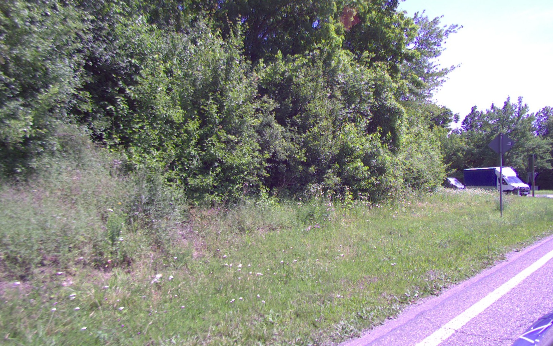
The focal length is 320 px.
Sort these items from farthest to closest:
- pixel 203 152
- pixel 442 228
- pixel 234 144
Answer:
pixel 442 228 > pixel 234 144 > pixel 203 152

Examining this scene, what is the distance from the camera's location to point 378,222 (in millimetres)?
9201

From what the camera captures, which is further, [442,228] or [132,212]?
[442,228]

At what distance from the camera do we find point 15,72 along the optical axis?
5.12 metres

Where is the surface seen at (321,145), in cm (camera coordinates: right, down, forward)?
(131, -78, 945)

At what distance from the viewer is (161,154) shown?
6.55 m

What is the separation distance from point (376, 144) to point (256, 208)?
591 centimetres

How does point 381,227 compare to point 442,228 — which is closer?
point 381,227

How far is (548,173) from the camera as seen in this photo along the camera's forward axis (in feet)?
198

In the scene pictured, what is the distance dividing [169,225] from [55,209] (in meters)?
1.69

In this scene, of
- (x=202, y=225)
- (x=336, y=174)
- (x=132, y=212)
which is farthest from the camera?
(x=336, y=174)

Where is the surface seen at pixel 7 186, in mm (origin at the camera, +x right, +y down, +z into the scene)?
(-3995, 188, 4719)

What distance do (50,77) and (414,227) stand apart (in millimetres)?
8830

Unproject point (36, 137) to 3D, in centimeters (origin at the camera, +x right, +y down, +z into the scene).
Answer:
(-389, -54, 515)

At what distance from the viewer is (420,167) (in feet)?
52.7

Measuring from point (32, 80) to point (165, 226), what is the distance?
10.3 ft

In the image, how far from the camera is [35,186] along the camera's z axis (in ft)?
15.9

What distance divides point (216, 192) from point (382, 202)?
19.2 feet

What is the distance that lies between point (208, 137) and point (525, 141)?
217ft

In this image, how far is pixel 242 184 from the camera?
7.56 metres

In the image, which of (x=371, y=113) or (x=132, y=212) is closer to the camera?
(x=132, y=212)

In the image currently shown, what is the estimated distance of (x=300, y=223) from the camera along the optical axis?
25.9 ft

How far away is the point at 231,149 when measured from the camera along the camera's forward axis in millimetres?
7468
